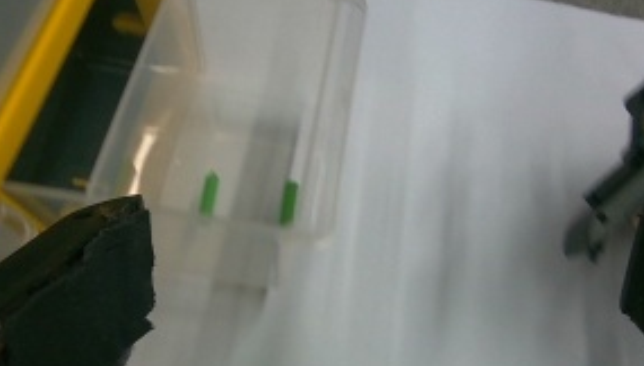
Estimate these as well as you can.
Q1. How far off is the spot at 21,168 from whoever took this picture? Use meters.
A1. 0.168 m.

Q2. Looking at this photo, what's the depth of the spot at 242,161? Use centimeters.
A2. 28.3 cm.

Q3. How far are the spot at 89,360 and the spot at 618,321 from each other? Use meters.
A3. 0.272 m.

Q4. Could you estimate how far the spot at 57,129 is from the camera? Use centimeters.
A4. 25.4 cm.

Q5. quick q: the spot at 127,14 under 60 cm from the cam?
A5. Yes.

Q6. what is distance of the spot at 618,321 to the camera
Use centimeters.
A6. 25.5 cm.

